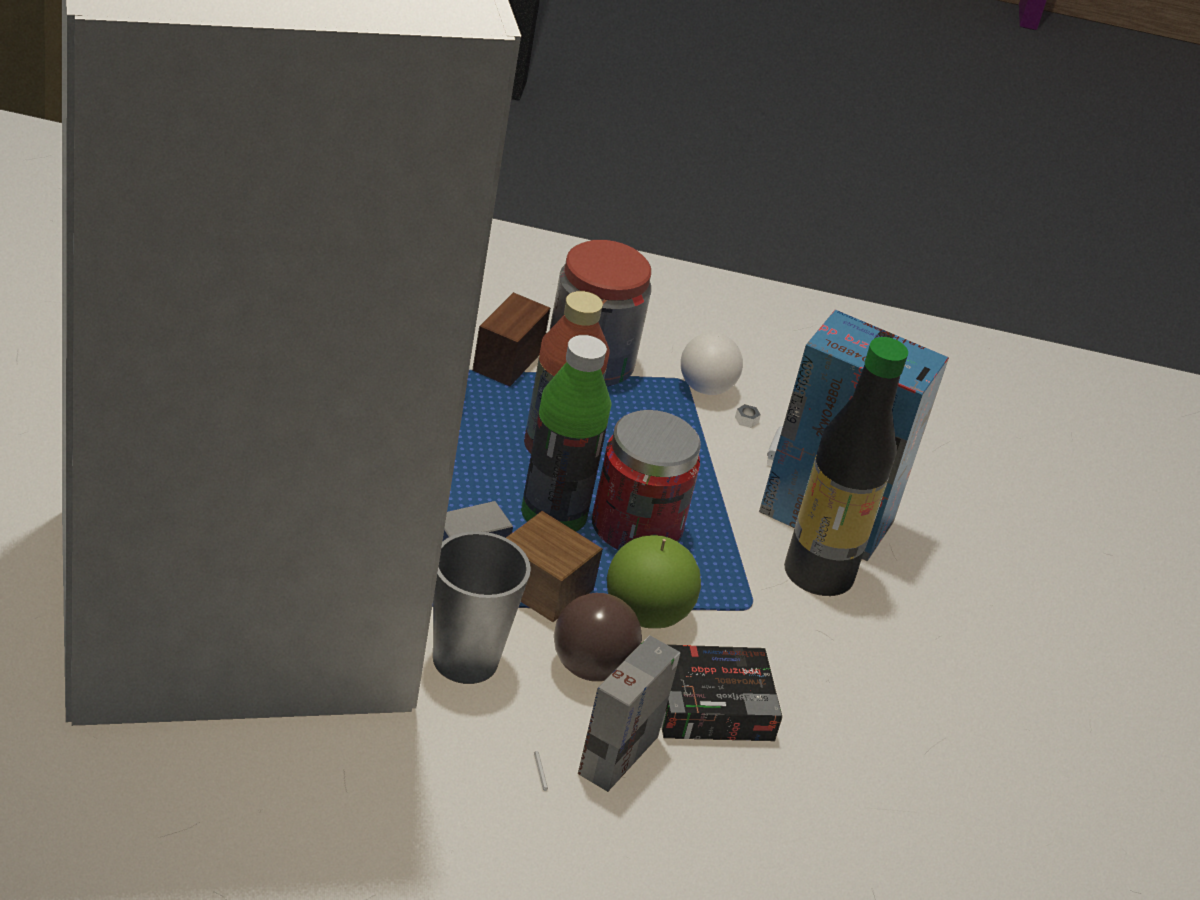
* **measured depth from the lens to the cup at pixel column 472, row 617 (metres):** 1.47
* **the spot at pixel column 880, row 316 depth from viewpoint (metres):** 2.01
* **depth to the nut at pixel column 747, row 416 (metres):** 1.83
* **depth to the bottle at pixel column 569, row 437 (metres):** 1.61
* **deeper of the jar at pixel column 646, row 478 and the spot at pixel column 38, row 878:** jar at pixel column 646, row 478
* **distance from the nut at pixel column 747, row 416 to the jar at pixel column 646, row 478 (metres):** 0.24
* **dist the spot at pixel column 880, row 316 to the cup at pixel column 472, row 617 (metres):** 0.70
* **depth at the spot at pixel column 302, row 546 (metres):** 1.36
